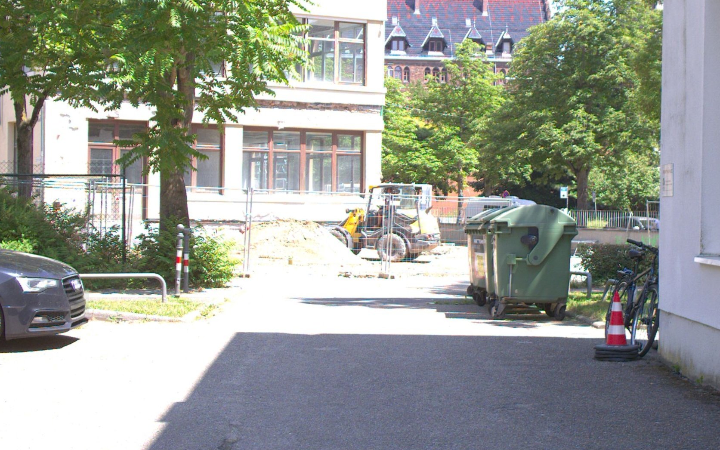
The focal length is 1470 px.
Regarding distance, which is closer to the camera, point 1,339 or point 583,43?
point 1,339

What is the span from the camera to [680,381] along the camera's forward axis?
12131 mm

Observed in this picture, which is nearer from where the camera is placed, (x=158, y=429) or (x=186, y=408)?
(x=158, y=429)

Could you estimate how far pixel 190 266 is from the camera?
21691 millimetres

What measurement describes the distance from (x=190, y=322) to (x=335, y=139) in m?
43.8

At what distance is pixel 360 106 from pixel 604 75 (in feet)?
44.4

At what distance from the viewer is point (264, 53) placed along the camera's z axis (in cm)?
2238

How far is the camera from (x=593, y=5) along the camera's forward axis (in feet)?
213

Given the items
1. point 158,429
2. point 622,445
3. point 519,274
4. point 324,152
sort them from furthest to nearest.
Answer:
point 324,152 → point 519,274 → point 158,429 → point 622,445

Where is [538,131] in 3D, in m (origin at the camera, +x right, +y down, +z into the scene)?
(7.75, -4.01, 64.06)

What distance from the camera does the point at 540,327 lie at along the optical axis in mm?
17593

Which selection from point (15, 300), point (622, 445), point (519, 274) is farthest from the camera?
point (519, 274)

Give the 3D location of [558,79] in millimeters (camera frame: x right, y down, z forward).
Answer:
(8837, -6416, 65624)

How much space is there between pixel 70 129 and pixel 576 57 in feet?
81.7

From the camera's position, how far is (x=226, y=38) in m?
23.1

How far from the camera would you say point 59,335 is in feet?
45.3

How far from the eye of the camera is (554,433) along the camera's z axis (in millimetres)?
9454

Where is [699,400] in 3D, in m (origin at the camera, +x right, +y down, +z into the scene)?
(2.54, 1.30, 11.00)

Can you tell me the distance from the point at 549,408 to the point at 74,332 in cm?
522

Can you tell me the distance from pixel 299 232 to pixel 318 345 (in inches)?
1182

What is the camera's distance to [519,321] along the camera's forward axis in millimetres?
18376

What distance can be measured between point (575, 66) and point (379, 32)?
41.1ft

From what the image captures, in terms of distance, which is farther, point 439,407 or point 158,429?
point 439,407
